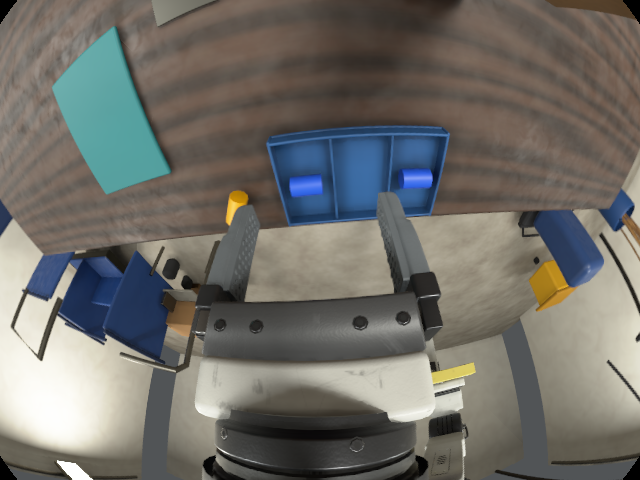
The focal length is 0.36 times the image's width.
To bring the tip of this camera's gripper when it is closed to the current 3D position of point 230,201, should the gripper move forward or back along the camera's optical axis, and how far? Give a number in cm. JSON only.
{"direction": "forward", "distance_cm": 18.0}

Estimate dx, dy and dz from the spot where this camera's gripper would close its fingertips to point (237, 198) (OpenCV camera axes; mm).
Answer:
(-114, -41, 182)

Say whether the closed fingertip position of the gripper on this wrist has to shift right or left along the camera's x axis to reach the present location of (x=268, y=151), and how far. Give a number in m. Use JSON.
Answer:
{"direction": "left", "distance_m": 0.058}

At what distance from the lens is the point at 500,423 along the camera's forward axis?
2873 mm

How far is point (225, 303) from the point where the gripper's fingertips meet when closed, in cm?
7.5

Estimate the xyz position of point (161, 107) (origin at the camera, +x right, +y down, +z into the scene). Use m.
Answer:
(-0.202, -0.169, 0.215)

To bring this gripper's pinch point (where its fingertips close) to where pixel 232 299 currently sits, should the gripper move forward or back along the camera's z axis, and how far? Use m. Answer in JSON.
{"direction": "back", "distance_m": 0.034}

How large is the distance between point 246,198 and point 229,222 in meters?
0.049

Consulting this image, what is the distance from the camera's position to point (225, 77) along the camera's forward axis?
20.1cm

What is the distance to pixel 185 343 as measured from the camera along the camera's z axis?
3.973 meters

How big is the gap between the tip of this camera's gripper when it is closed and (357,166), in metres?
0.189

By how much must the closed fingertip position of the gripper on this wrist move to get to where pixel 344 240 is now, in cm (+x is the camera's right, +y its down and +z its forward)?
(17.0, 2.1, 145.5)

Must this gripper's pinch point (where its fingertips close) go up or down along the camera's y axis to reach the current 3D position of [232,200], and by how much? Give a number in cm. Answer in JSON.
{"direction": "up", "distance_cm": 3.7}

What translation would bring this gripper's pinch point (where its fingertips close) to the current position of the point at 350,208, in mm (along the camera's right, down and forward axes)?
(49, -30, 218)

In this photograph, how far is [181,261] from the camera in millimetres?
1774

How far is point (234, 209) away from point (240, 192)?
27 mm

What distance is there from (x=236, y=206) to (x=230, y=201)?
11 mm

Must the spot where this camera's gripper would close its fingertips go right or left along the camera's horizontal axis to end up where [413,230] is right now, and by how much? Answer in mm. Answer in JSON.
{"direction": "right", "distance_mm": 44}

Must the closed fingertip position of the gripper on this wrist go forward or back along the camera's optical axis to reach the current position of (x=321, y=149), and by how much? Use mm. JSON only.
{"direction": "forward", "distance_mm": 145}

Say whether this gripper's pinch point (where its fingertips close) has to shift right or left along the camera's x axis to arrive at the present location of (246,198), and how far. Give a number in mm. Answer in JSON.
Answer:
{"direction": "left", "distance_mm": 103}
